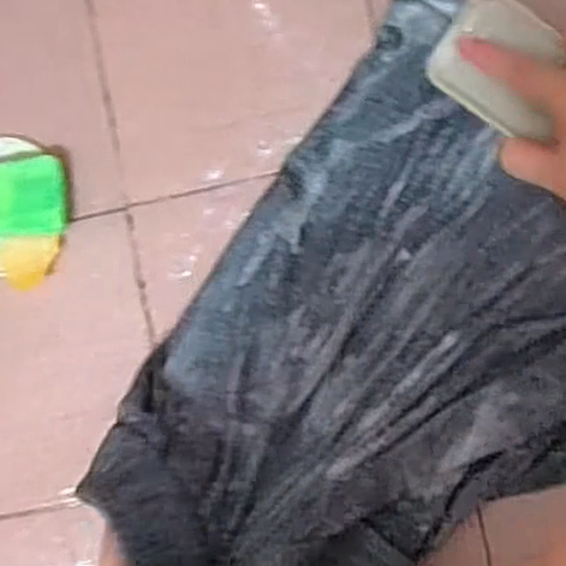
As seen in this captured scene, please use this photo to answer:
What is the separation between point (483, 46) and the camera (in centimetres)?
44.7

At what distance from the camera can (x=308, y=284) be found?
1.750ft

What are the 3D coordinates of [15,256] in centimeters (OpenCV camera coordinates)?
(-19.5, -2.2, 59.6)

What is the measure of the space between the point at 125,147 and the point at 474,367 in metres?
0.294

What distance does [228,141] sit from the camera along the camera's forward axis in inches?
22.21

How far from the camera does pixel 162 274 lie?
1.902ft

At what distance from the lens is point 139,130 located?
577mm

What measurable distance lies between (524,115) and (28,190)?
0.352m

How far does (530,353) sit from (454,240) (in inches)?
3.44

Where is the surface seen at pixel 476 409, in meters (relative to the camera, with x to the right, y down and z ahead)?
(0.126, 0.080, 0.513)

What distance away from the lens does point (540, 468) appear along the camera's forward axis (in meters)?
0.510

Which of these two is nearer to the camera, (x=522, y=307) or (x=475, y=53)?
(x=475, y=53)

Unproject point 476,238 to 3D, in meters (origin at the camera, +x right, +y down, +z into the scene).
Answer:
(0.129, -0.030, 0.513)

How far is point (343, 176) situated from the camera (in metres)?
0.535

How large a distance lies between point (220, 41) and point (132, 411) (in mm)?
264

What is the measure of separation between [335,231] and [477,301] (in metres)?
0.106

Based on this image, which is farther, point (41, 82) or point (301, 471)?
point (41, 82)

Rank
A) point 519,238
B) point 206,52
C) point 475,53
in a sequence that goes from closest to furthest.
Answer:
point 475,53, point 519,238, point 206,52

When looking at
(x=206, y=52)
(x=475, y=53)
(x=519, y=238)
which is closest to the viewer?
(x=475, y=53)

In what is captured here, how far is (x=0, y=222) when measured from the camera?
58.5 centimetres

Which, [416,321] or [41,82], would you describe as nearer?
[416,321]

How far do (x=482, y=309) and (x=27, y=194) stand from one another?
33.0 centimetres

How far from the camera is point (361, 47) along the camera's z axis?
0.528 metres
